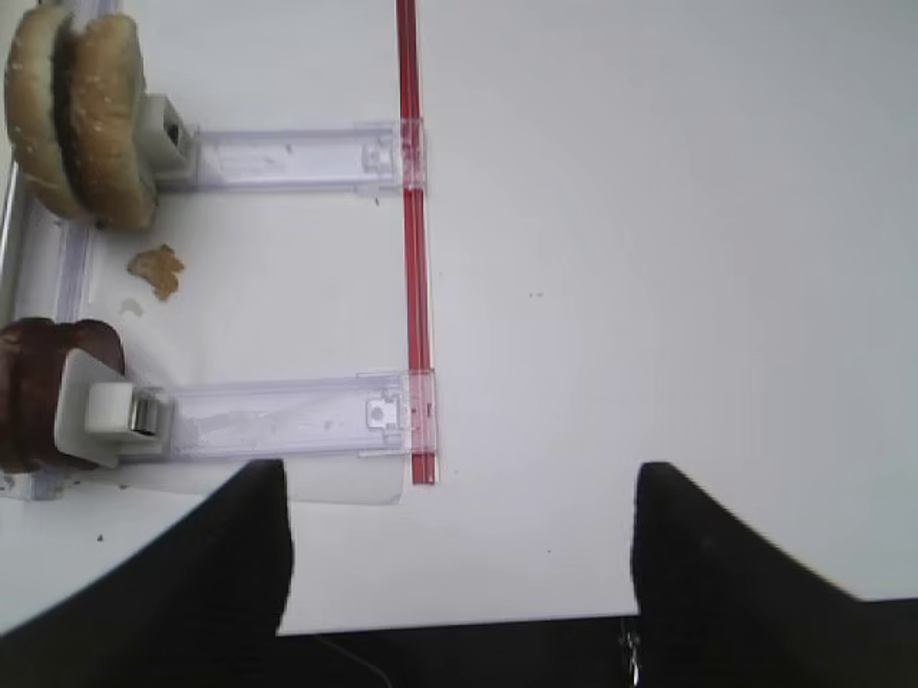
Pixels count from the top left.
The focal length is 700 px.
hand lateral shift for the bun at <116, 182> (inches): left by 6
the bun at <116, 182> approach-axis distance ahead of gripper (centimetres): 19
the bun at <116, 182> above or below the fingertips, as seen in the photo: above
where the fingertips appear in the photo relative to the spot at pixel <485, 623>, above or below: above
